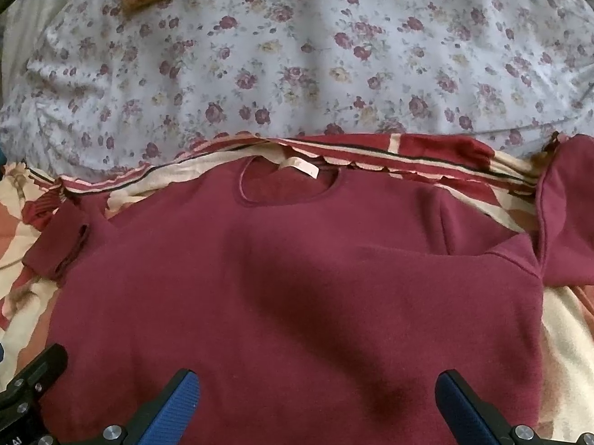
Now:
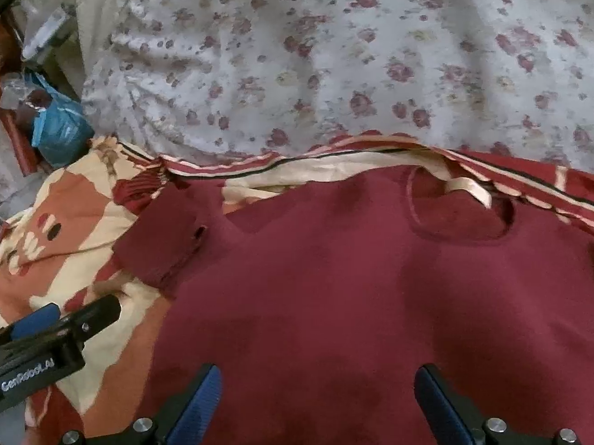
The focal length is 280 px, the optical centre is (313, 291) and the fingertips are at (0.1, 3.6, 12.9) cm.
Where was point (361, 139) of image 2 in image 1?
[214, 142]
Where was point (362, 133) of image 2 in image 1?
[214, 137]
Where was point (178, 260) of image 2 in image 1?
[68, 253]
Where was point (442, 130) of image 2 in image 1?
[281, 123]
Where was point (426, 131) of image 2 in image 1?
[266, 126]
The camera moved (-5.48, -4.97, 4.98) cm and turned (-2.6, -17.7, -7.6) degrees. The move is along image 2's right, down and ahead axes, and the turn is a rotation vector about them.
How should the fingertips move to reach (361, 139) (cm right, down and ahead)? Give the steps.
Same point in image 1: (214, 142)
Lens distortion: too large to triangulate
Estimated depth ~ 27.0 cm
Right of the camera ~ 5.3 cm
Down from the camera ~ -16.6 cm
From the fingertips = (right, down, depth) - fingertips = (5.3, -16.6, 27.0) - (0.1, 3.6, 12.9) = (5.2, -20.2, 14.1) cm
Between the fingers? no
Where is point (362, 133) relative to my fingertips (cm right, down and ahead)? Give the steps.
Same point in image 1: (214, 137)
Lens distortion: too large to triangulate
Estimated depth ~ 26.7 cm
Right of the camera ~ 5.3 cm
Down from the camera ~ -17.2 cm
From the fingertips = (right, down, depth) - fingertips = (5.3, -17.2, 26.7) - (0.1, 3.6, 12.9) = (5.2, -20.8, 13.8) cm
Between the fingers? no
